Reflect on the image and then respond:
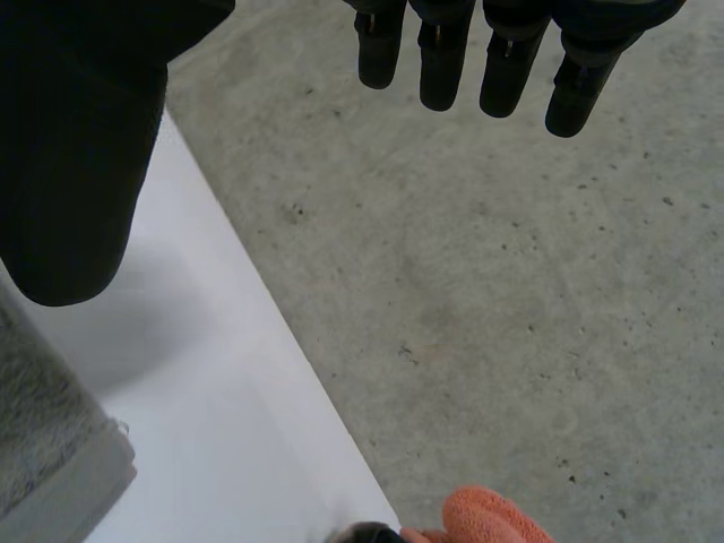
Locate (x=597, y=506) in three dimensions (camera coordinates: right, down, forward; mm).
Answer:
(286, 284, 525)

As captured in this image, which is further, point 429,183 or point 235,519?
point 429,183

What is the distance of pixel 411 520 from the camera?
542 mm

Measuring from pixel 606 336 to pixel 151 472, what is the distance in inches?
19.15

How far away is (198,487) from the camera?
0.222m

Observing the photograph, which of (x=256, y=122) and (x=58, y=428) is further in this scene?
(x=256, y=122)

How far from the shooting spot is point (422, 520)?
54.1 centimetres

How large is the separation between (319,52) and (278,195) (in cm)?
16.4

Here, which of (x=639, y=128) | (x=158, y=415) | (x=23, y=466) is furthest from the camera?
(x=639, y=128)

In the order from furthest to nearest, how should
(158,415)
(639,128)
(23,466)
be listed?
(639,128) > (158,415) > (23,466)

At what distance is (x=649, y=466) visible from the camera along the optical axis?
0.517 metres

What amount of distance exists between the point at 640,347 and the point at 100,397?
53.6cm

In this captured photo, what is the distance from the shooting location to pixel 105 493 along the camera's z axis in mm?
171

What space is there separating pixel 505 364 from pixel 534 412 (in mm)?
67

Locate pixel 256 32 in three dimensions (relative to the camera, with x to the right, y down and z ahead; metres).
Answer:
(-0.114, -0.264, 0.496)

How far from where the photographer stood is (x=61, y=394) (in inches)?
6.97

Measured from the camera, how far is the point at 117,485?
0.177 meters

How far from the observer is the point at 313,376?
51.3 centimetres

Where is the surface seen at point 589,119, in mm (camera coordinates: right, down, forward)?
(255, -163, 486)

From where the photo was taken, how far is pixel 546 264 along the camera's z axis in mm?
502

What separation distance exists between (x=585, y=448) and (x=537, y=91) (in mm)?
413

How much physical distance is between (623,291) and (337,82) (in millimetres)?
399

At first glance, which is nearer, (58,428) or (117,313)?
(58,428)
